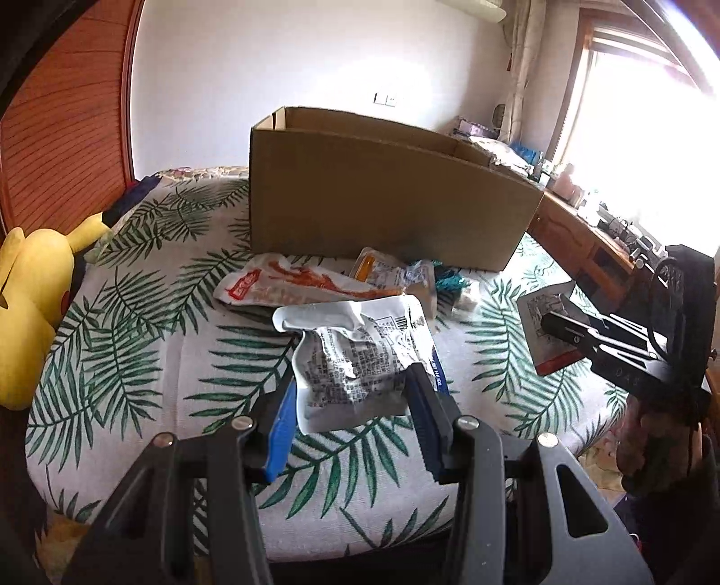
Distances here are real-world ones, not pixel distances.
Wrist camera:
How far off is the point at <501, 393> from the point at <254, 258>? Answer in a sentence. My estimate is 9.8 inches.
quick q: the point at <254, 258> under 20 inches from the cam? yes
Of the point at <121, 334> and the point at <404, 80>, which lies nearer to the camera? Answer in a sentence. I'd say the point at <121, 334>.
